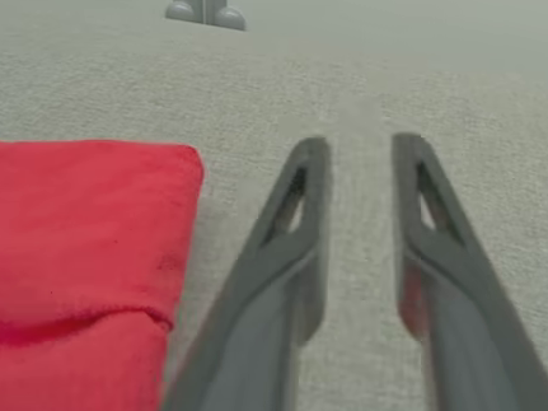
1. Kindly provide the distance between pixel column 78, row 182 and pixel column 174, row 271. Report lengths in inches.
2.2 inches
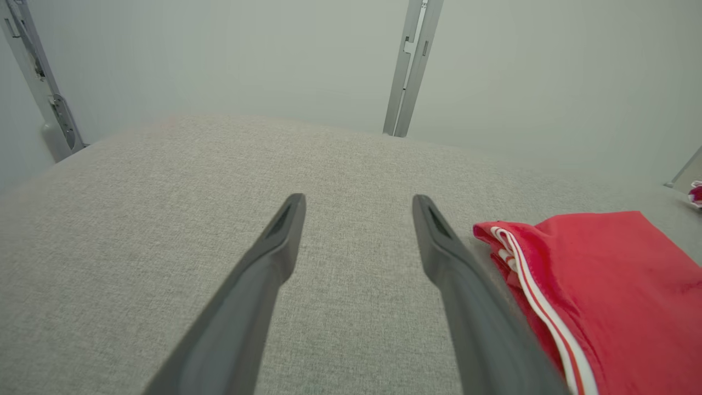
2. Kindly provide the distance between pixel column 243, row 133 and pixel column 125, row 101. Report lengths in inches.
27.0 inches
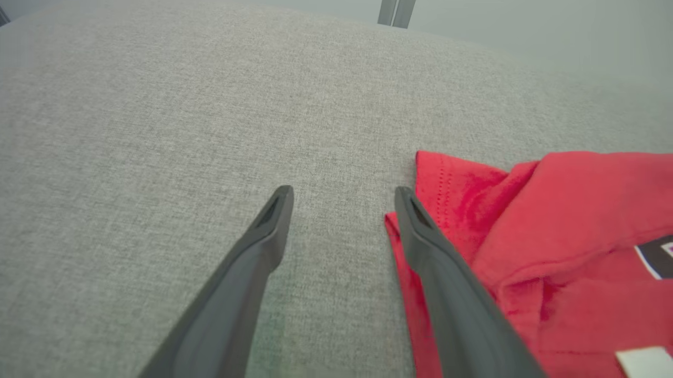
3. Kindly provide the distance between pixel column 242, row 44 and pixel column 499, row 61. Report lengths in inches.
10.2 inches
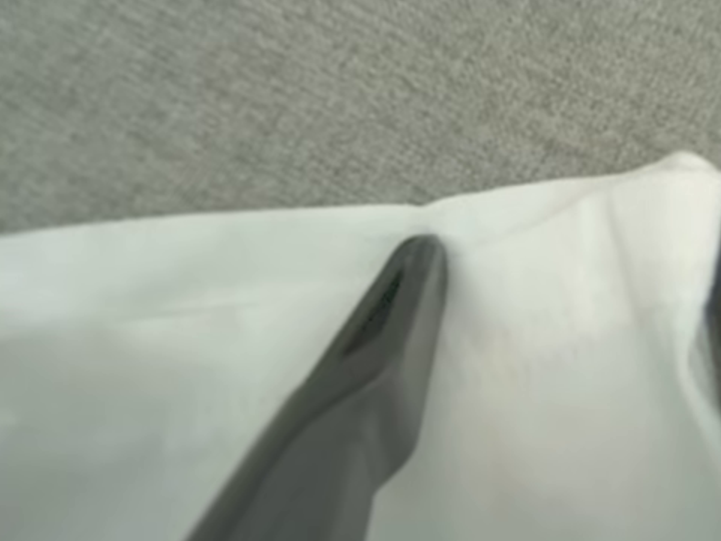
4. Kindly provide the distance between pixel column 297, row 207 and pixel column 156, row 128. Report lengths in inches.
0.9 inches
